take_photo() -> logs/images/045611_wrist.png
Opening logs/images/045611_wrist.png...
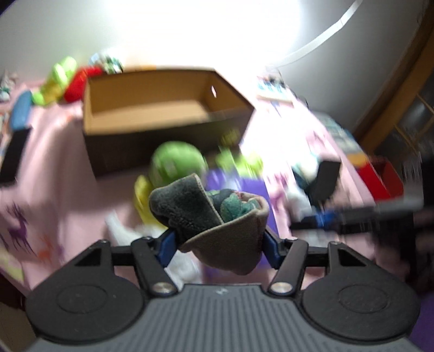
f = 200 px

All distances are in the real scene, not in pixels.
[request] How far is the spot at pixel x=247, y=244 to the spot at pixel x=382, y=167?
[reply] 100.5 cm
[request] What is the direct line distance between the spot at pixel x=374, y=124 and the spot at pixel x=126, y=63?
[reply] 193.2 cm
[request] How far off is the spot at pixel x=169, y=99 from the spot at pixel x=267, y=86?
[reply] 39.7 cm
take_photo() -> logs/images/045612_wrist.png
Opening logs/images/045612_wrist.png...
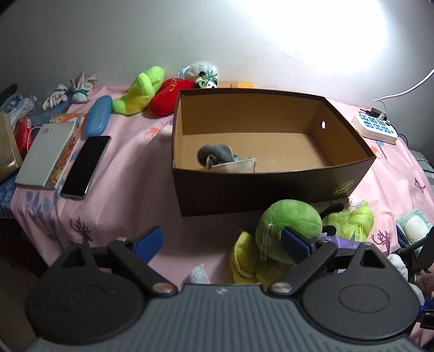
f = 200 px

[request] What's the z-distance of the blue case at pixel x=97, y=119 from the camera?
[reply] 43.6 cm
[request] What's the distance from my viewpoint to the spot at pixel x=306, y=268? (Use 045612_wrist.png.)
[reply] 7.1 cm
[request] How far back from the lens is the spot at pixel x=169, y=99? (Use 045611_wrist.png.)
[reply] 50.5 cm
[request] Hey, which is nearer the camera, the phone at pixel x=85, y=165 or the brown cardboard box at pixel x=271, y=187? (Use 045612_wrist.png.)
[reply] The brown cardboard box
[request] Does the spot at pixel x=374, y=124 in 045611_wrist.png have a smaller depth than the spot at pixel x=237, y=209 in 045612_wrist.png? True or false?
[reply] False
